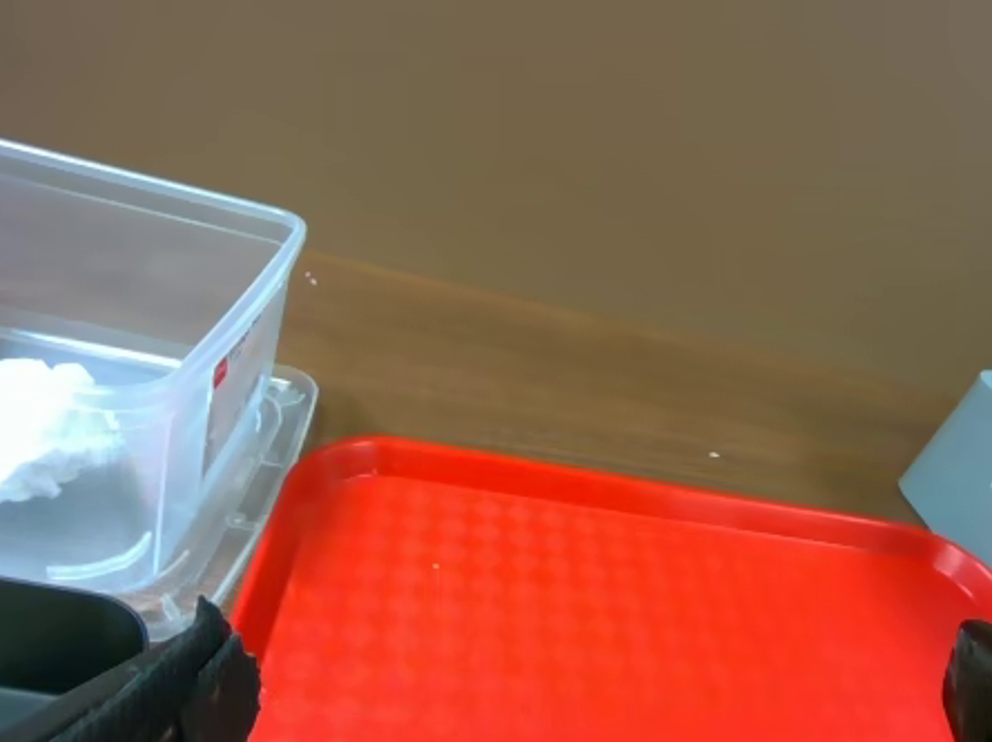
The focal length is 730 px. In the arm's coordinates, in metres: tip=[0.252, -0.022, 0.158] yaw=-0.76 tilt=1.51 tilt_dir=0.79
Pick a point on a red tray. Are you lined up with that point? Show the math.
Red tray: at (600, 584)
Where the gripper would land if it went straight down: below the picture
Offset right in the picture ≈ 0.052 m
Offset up in the picture ≈ 0.197 m
Picture right, in the arm's axes = (cos(yaw), sin(yaw)) = (cos(-0.76), sin(-0.76)) = (0.725, -0.689)
Picture up, in the arm's axes = (-sin(yaw), cos(yaw)) = (0.689, 0.725)
Move = offset right · picture right + offset up · picture up = 0.052 · (0.725, -0.689) + 0.197 · (0.689, 0.725) = (0.173, 0.107) m
Target = tip + move = (0.252, -0.022) + (0.173, 0.107) = (0.425, 0.085) m
Length of the move = √(0.173² + 0.107²) = 0.203 m
Lined up (within 0.02 m)? 0.203 ≥ 0.02, so no
